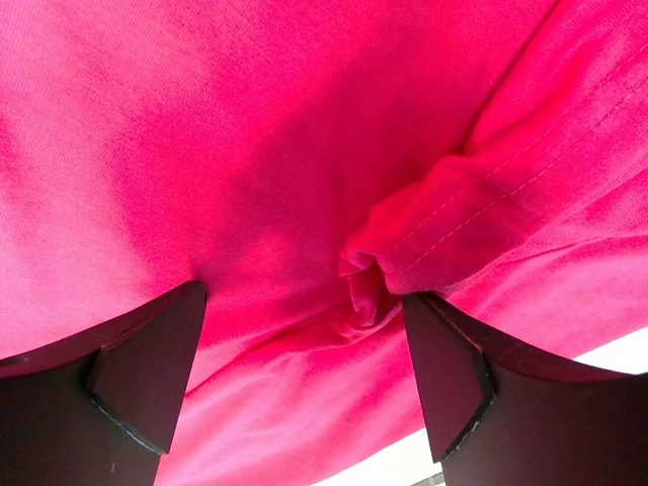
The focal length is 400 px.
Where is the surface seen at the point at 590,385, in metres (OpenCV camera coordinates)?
(0.033, 0.017, 0.047)

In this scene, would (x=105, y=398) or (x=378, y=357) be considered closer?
(x=105, y=398)

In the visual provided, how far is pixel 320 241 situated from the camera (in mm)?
142

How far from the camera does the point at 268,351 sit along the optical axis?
172 mm

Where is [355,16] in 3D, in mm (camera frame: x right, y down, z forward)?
(10, -56, 96)

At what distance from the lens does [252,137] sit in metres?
0.12

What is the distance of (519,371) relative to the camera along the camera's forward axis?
2.67 inches

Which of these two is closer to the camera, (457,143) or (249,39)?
(249,39)

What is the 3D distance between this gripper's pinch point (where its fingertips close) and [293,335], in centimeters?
2.9

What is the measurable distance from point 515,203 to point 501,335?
39mm

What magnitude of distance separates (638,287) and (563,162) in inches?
3.99

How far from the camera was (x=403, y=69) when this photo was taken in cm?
10.5

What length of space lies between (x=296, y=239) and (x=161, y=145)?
5.3 centimetres

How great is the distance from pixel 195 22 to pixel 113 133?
3.9 cm

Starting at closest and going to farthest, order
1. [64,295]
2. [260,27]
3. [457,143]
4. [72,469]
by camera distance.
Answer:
[72,469] < [260,27] < [457,143] < [64,295]

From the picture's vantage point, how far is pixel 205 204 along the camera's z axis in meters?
0.13

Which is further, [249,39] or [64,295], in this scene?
[64,295]

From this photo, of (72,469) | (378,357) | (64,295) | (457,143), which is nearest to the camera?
(72,469)

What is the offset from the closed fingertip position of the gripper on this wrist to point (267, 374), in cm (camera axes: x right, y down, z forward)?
(-1.7, 4.2, 3.3)

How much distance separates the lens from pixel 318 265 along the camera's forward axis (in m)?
0.15

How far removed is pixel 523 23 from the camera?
9.9cm

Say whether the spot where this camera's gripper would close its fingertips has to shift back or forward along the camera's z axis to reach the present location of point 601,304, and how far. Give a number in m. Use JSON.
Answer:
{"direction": "forward", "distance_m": 0.022}

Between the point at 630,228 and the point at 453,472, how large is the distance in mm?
102

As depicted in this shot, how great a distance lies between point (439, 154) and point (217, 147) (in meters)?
0.07

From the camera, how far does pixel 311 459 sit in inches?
9.70

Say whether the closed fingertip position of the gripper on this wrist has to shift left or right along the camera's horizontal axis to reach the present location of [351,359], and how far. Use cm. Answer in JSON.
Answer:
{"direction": "right", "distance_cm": 2.2}

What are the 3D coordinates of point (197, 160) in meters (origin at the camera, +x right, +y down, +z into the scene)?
(-0.035, -0.026, 0.118)
